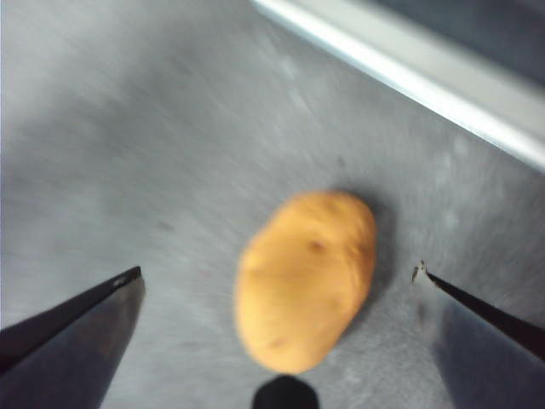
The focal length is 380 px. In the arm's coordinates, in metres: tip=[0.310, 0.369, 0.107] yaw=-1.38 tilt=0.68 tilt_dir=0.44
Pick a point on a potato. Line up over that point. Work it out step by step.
Potato: pixel (306, 276)
Going straight down, the gripper lands at: (296, 287)
Error right in the image ≈ 0.005 m
Error up in the image ≈ 0.005 m
Image right, in the arm's axes = (cos(yaw), sin(yaw)) = (cos(-1.38), sin(-1.38)) = (0.190, -0.982)
Image up, in the arm's axes = (-sin(yaw), cos(yaw)) = (0.982, 0.190)
Move = error right × image right + error up × image up = 0.005 × (0.190, -0.982) + 0.005 × (0.982, 0.190) = (0.006, -0.004) m
Goal = tip + move = (0.310, 0.369) + (0.006, -0.004) = (0.316, 0.365) m
Length of the move = √(0.006² + (-0.004)²) = 0.007 m
Already lined up (within 0.02 m)? 0.007 < 0.02, so yes
